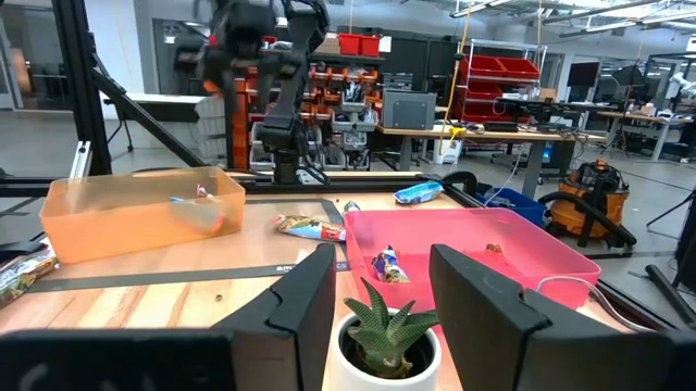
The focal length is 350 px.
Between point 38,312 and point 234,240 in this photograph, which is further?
point 234,240

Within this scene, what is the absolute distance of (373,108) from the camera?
2.421m

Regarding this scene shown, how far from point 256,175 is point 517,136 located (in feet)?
7.595

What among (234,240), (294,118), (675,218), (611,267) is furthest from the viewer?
(675,218)

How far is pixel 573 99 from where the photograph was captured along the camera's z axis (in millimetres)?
3696

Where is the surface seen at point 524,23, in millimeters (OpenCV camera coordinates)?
(2507, -2490, 4979)

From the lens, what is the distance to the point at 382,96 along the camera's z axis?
2404 millimetres

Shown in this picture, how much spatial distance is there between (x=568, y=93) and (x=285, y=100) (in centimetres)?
400.9

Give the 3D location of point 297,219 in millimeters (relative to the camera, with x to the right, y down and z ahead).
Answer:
(-83, 36, 567)

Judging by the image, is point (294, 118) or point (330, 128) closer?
point (294, 118)

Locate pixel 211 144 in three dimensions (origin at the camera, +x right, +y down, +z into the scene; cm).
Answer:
(-108.3, -41.3, 275.9)

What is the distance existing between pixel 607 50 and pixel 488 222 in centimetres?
610.9

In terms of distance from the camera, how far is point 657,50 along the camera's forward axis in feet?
16.480

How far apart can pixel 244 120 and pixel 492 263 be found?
231.5 centimetres

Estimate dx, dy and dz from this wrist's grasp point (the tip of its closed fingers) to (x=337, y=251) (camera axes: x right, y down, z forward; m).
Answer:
(-0.028, 0.061, 0.411)

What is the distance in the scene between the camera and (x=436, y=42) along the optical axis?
14.837 ft

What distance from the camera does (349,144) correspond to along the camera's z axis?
2405mm

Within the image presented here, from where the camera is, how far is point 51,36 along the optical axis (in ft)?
13.186

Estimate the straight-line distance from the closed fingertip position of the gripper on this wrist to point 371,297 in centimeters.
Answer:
15.8

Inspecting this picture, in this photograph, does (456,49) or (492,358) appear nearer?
(492,358)

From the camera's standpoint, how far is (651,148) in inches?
200.76

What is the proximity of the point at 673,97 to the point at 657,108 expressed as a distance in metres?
0.220

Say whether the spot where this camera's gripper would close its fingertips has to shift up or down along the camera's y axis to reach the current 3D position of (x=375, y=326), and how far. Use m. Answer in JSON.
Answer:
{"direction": "down", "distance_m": 0.069}

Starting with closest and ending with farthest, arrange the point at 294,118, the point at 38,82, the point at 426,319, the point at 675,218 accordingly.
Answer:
the point at 426,319
the point at 294,118
the point at 675,218
the point at 38,82

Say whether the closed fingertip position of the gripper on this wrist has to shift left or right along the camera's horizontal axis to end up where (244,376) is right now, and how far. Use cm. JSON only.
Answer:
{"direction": "left", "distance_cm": 2.2}

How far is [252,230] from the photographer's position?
1.873 ft

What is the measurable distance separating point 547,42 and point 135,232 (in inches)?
236.96
